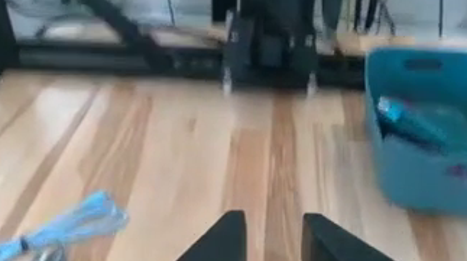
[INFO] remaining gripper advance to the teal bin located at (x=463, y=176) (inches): 11
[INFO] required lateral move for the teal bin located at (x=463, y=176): right
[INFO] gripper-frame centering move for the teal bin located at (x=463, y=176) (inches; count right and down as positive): 7, 4
